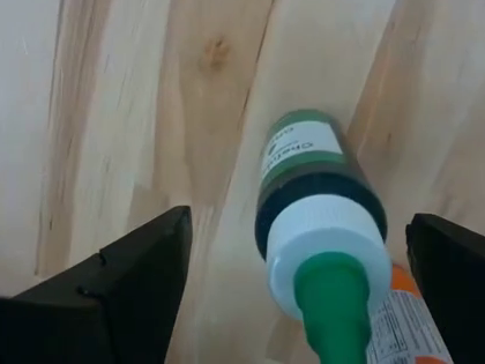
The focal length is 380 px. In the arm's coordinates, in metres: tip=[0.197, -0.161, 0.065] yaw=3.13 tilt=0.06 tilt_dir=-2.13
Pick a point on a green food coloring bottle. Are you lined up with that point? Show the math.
Green food coloring bottle: pixel (303, 185)
Going straight down, the gripper lands at: (303, 225)
Gap right in the image ≈ -0.002 m
Gap up in the image ≈ 0.017 m
Image right, in the arm's axes = (cos(yaw), sin(yaw)) = (cos(3.13), sin(3.13)) = (-1.000, 0.012)
Image up, in the arm's axes = (-sin(yaw), cos(yaw)) = (-0.012, -1.000)
Move = gap right × image right + gap up × image up = -0.002 × (-1.000, 0.012) + 0.017 × (-0.012, -1.000) = (0.002, -0.017) m
Goal = tip + move = (0.197, -0.161) + (0.002, -0.017) = (0.199, -0.178) m
Length of the move = √(0.002² + (-0.017)²) = 0.017 m
Lined up (within 0.02 m)? 0.017 < 0.02, so yes
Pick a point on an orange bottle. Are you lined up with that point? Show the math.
Orange bottle: pixel (394, 324)
Going straight down, the gripper lands at: (303, 225)
Gap right in the image ≈ 0.040 m
Gap up in the image ≈ -0.056 m
Image right, in the arm's axes = (cos(yaw), sin(yaw)) = (cos(3.13), sin(3.13)) = (-1.000, 0.012)
Image up, in the arm's axes = (-sin(yaw), cos(yaw)) = (-0.012, -1.000)
Move = gap right × image right + gap up × image up = 0.040 × (-1.000, 0.012) + (-0.056) × (-0.012, -1.000) = (-0.039, 0.056) m
Goal = tip + move = (0.197, -0.161) + (-0.039, 0.056) = (0.158, -0.105) m
Length of the move = √((-0.039)² + 0.056²) = 0.068 m
Lined up (within 0.02 m)? 0.068 ≥ 0.02, so no
